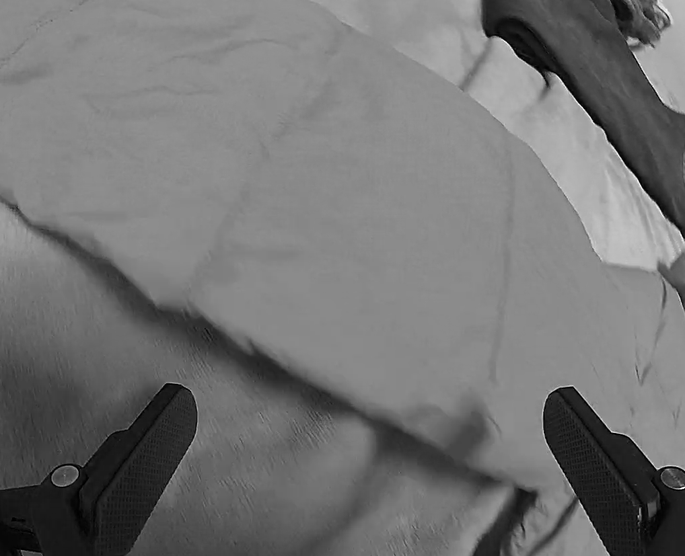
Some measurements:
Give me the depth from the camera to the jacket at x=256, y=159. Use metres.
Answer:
0.123
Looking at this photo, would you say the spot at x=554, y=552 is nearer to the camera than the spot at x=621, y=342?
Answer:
Yep
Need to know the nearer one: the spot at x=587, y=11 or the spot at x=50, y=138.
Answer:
spot at x=50, y=138
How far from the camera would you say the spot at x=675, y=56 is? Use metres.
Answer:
1.173
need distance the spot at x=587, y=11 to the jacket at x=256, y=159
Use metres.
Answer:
0.515
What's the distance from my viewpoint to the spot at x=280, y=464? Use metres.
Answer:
0.127
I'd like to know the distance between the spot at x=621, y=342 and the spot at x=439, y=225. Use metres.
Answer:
0.178
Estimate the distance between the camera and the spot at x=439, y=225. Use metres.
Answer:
0.150
